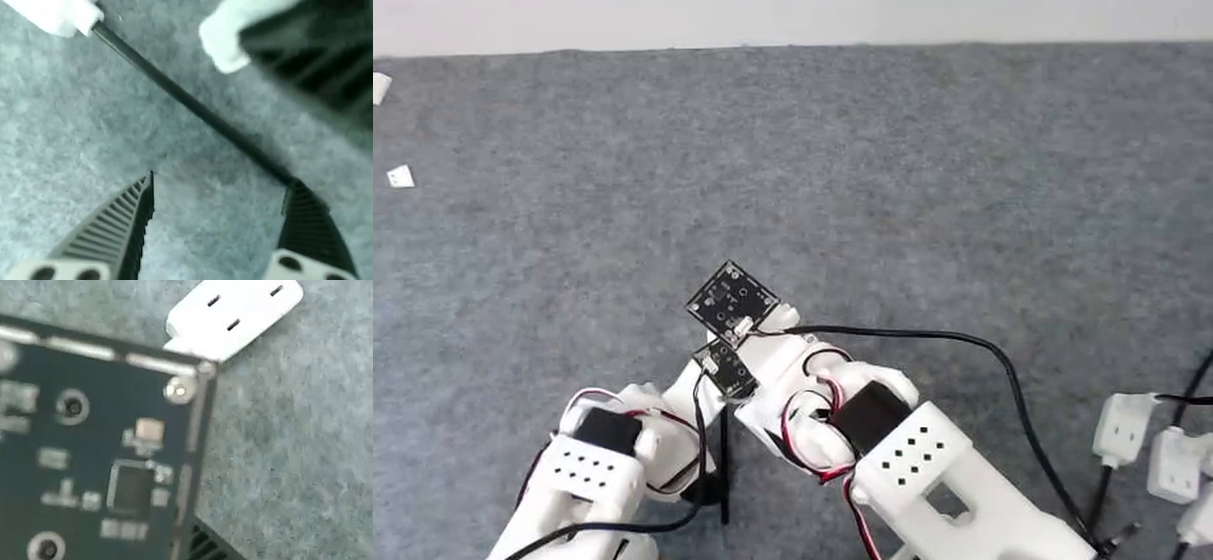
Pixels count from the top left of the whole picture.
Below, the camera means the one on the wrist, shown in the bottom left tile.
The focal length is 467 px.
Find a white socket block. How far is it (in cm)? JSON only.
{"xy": [234, 301], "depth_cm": 18.9}
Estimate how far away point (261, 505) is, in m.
0.20
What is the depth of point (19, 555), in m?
0.07
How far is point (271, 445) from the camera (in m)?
0.20
